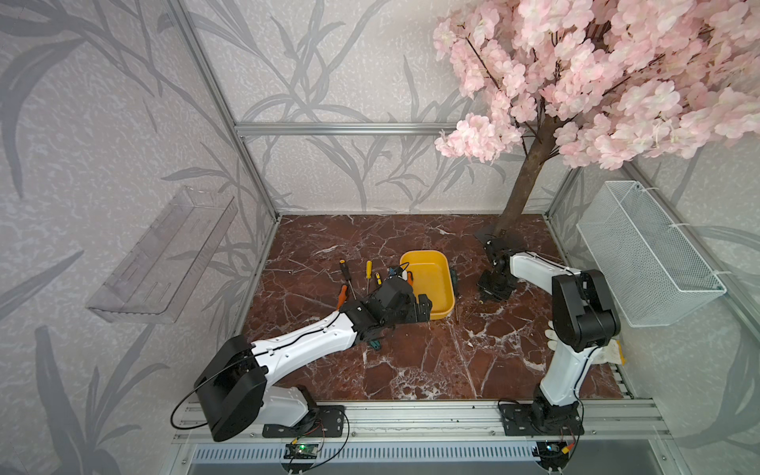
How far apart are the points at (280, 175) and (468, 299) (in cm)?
83.2
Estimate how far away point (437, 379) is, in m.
0.820
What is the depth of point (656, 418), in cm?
76.9
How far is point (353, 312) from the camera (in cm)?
58.9
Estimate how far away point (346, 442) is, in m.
0.702
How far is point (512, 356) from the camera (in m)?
0.858
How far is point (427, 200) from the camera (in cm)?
122.4
